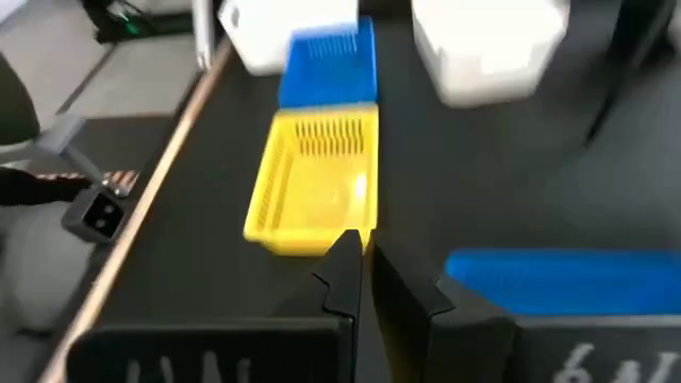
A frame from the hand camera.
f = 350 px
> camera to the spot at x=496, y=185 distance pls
Approx. 0.356 metres.
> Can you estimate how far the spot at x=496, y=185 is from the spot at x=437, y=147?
Approx. 0.079 metres.
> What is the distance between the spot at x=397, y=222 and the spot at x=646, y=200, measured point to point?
Approx. 0.232 metres.
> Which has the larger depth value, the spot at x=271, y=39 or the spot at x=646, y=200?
The spot at x=271, y=39.
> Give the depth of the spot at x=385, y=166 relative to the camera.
Approx. 0.396 metres.
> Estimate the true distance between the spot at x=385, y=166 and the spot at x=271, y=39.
Approx. 0.281 metres.
